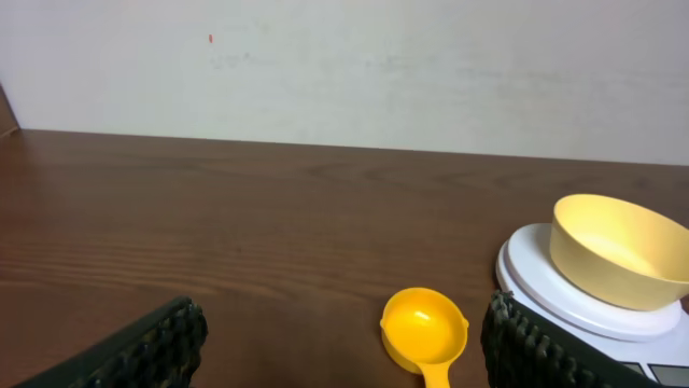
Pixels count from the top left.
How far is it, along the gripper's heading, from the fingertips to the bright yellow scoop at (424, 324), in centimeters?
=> The bright yellow scoop at (424, 324) lies ahead of the gripper tips, along the gripper axis, by 14.1 centimeters.
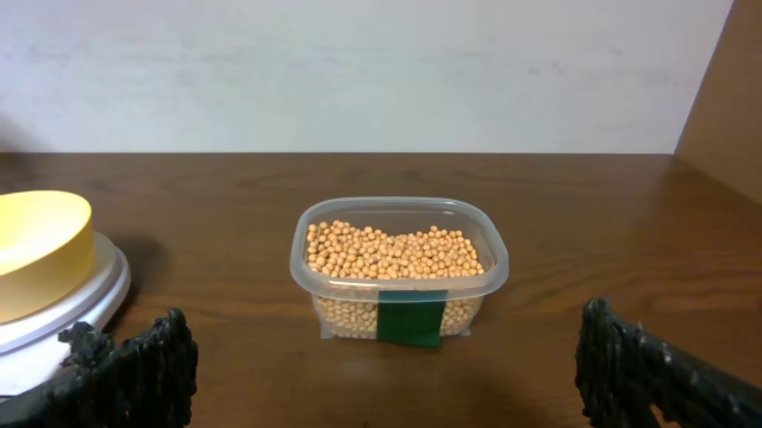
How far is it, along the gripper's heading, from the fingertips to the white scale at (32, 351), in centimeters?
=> The white scale at (32, 351) lies ahead of the gripper tips, along the gripper axis, by 12.2 centimeters.
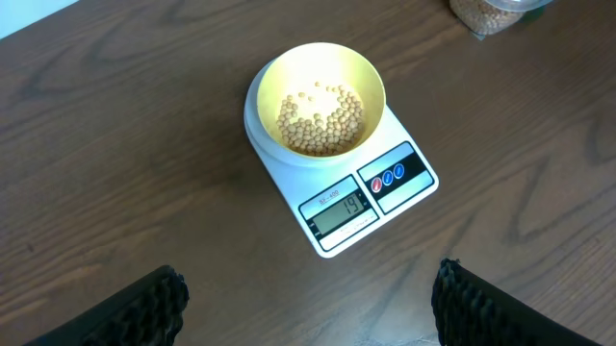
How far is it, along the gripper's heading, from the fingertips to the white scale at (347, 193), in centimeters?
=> The white scale at (347, 193) lies ahead of the gripper tips, along the gripper axis, by 21.4 centimeters.
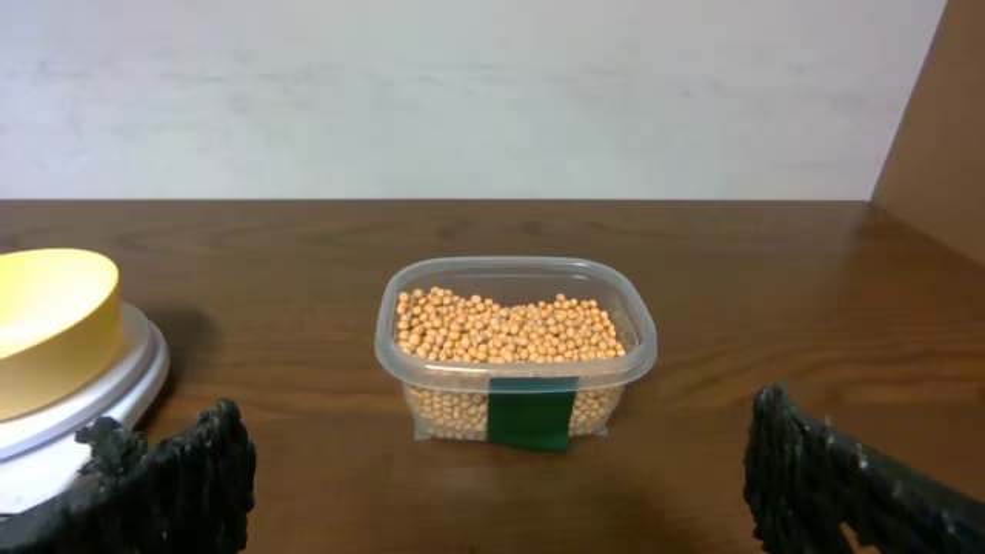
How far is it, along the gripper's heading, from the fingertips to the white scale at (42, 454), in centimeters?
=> The white scale at (42, 454) lies ahead of the gripper tips, along the gripper axis, by 12.2 centimeters.
